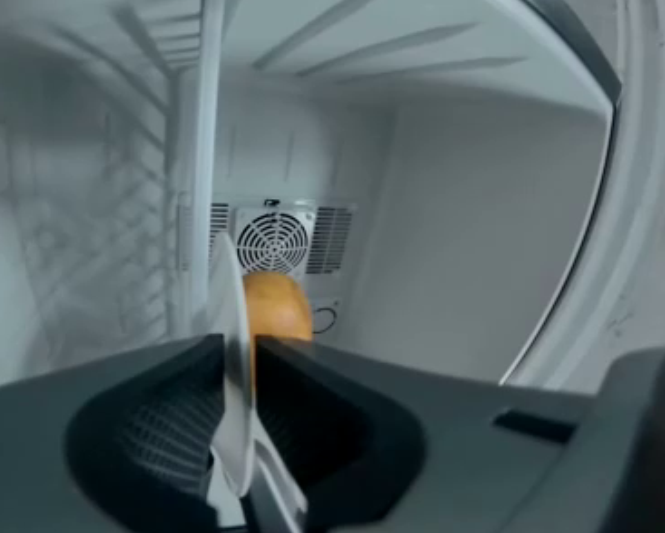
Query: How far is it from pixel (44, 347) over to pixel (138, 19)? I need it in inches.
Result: 13 inches
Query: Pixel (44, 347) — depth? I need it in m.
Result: Somewhere near 0.20 meters.
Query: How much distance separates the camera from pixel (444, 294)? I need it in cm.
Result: Roughly 28 centimeters.
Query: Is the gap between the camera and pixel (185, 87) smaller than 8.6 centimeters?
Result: no
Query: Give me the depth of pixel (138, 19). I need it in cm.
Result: The depth is 7 centimeters.
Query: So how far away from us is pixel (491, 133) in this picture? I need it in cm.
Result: I'd estimate 21 centimeters.
